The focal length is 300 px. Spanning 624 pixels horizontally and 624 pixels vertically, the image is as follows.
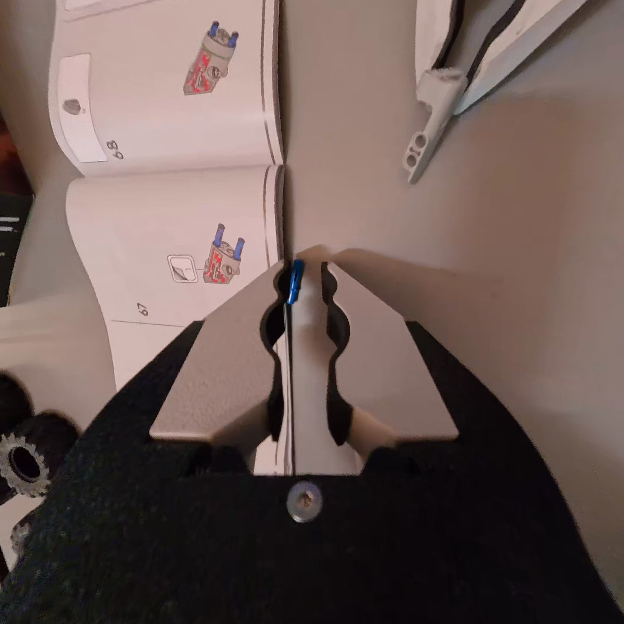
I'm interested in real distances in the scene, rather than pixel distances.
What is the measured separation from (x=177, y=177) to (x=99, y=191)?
0.159 feet

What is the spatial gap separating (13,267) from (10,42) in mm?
139

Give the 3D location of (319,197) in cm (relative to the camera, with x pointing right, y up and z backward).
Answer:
(0.4, 5.9, -14.9)

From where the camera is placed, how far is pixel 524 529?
53 mm

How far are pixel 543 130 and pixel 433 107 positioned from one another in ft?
0.18

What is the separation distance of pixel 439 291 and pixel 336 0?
0.14 metres

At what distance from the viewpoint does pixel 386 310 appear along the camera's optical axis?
0.333ft

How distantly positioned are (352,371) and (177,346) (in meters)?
0.05

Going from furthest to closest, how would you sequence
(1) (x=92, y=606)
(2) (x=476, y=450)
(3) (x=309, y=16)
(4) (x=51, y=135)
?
(4) (x=51, y=135)
(3) (x=309, y=16)
(2) (x=476, y=450)
(1) (x=92, y=606)

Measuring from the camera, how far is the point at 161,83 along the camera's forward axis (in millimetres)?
138

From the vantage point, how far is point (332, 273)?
122 mm

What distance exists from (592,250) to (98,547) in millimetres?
184

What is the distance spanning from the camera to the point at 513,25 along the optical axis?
9.1cm

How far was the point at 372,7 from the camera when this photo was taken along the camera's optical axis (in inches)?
4.88

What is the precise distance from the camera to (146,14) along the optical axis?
138mm

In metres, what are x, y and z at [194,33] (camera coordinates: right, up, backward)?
(-0.055, 0.132, -0.133)

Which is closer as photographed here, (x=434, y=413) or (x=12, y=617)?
(x=12, y=617)

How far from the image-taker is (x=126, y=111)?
144 millimetres

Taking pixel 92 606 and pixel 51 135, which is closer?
pixel 92 606

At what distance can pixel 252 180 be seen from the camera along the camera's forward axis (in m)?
0.14

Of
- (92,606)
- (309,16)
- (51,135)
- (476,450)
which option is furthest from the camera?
(51,135)

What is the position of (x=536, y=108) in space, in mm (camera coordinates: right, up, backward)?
(93, 85, -121)

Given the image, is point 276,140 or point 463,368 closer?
point 463,368
